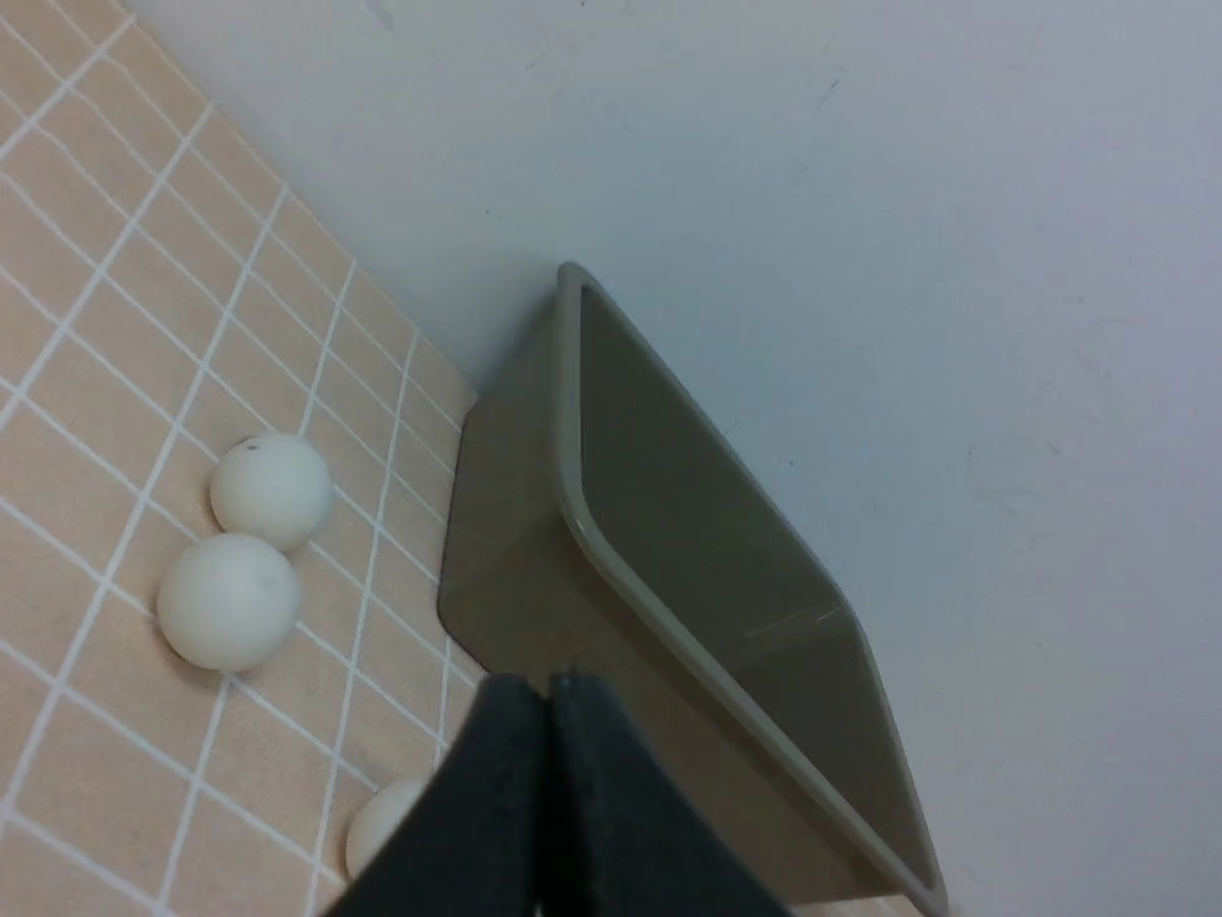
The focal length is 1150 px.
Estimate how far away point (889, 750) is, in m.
0.60
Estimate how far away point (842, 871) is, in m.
0.52
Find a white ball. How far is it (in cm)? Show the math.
Pixel: (229, 587)
Edge pixels: (185, 657), (271, 547)
Apparent size = sqrt((271 - 185)^2 + (657 - 547)^2) = 140 px
Real size: about 3.9 cm
Depth = focal length * real size / apparent size = 1150 * 3.9 / 140 = 32.0 cm
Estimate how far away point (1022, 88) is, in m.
0.53
